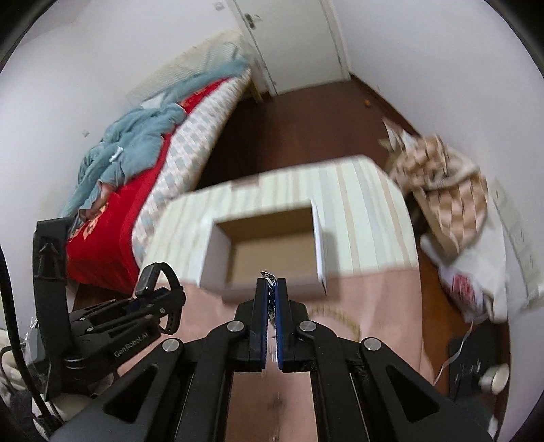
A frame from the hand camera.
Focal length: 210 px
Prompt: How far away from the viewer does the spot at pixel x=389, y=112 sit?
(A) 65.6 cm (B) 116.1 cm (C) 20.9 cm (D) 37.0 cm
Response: (B)

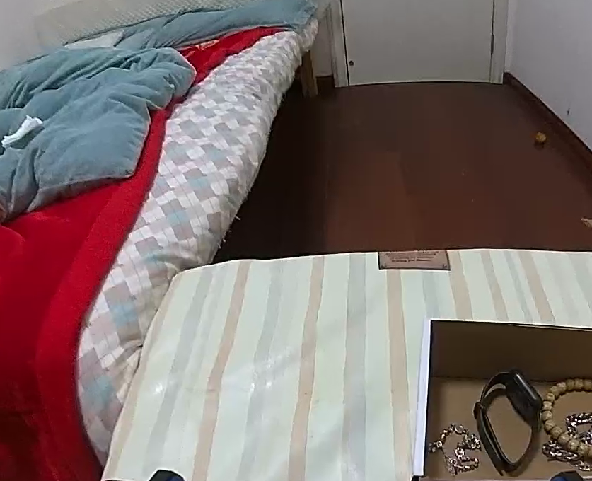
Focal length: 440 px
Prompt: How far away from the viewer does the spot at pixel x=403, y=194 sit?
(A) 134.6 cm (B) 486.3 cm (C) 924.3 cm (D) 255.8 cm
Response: (A)

